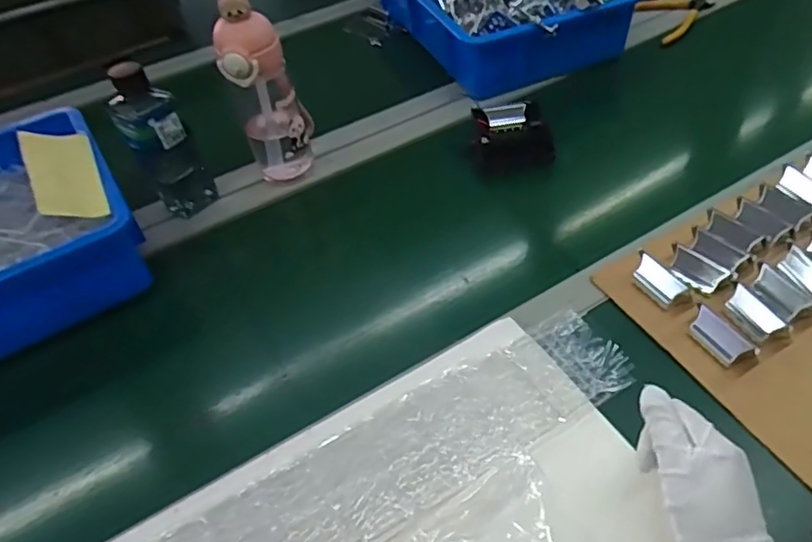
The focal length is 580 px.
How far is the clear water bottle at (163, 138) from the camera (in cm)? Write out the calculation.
Endpoints: (114, 63), (200, 210)
Actual span ≈ 18.2 cm
Span in the image = √((200 − 114)² + (210 − 63)²) = 170 px
Depth = focal length × actual span / span in the image = 580 × 18.2 / 170 = 62.1 cm
